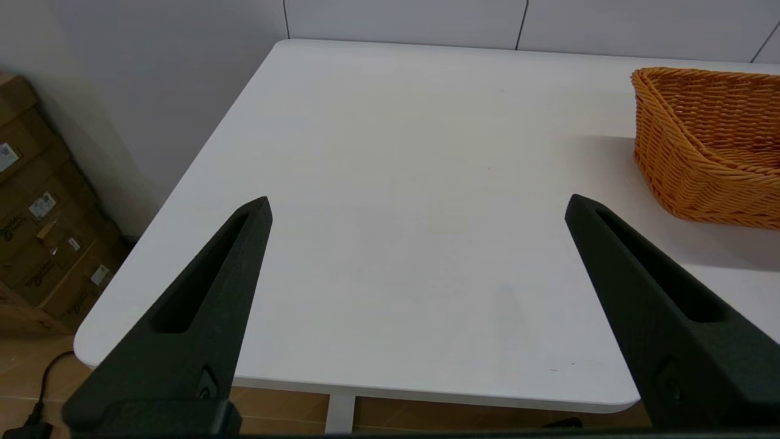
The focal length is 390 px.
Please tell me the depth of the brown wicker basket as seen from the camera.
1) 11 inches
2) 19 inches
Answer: 2)
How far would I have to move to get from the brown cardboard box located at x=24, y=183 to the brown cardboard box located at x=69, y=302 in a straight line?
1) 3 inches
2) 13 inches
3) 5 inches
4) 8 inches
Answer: 2)
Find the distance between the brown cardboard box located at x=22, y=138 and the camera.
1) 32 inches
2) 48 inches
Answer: 1)
